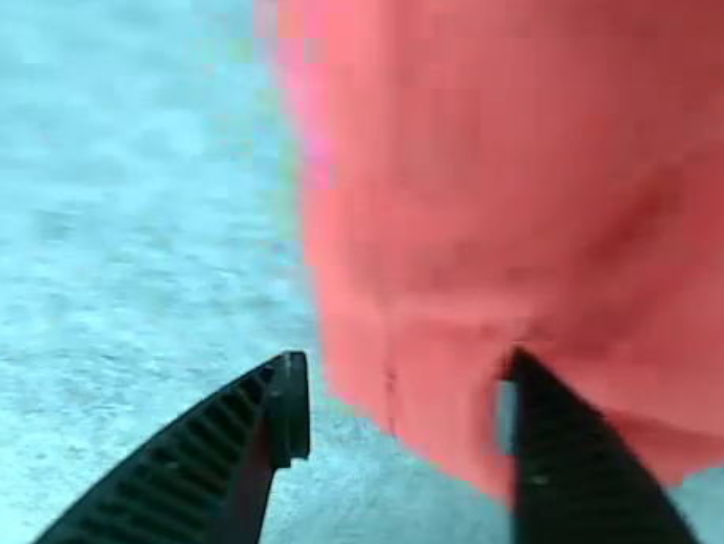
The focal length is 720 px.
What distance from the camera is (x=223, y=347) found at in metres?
0.181

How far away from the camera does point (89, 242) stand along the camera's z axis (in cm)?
15.7

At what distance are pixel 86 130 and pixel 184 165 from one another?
1.9 centimetres

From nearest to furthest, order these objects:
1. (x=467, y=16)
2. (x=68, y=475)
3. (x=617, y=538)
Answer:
(x=617, y=538)
(x=467, y=16)
(x=68, y=475)

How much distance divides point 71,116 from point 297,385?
0.216 ft

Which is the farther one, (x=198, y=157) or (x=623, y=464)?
(x=198, y=157)

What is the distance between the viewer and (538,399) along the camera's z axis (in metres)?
0.116

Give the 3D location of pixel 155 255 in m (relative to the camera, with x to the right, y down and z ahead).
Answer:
(-0.046, -0.004, 0.159)

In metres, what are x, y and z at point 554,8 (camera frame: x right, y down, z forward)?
(0.030, -0.041, 0.114)

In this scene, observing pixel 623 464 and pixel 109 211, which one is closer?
pixel 623 464

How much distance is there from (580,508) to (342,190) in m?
0.072

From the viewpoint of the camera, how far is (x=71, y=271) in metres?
0.163

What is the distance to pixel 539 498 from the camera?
0.307 feet

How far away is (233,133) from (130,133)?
0.020 m

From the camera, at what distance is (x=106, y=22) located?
0.120 m

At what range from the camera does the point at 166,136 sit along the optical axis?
0.137 m

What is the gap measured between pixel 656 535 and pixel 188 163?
4.03 inches

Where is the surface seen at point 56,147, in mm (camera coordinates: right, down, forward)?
(-60, -24, 139)

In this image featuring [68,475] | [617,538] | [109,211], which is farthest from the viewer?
[68,475]

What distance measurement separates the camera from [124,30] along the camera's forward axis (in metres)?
0.121

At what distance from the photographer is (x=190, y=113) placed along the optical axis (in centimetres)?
13.3

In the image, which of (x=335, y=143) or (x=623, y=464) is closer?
(x=623, y=464)

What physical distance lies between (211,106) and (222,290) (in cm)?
4.9
